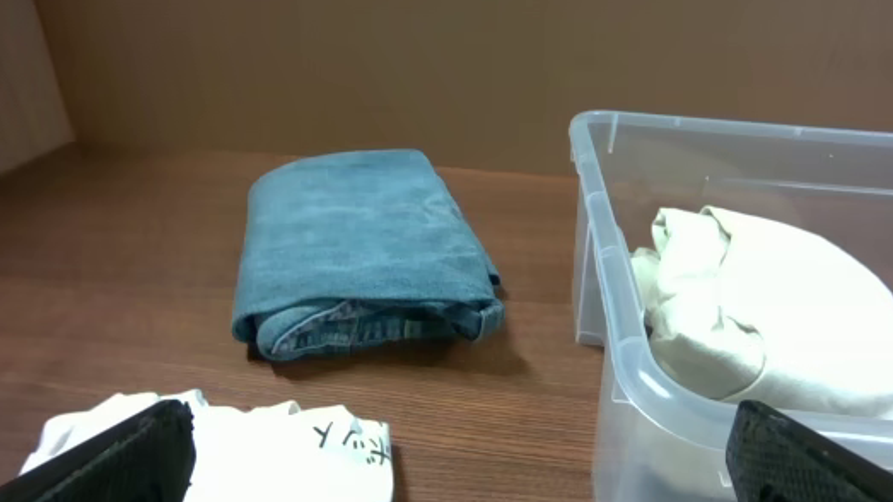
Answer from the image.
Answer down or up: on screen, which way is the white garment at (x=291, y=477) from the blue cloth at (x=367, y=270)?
down

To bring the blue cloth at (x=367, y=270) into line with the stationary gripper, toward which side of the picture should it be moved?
right

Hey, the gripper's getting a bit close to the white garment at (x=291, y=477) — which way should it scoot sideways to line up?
left

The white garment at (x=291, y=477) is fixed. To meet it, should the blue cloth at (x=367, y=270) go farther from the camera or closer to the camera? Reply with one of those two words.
closer

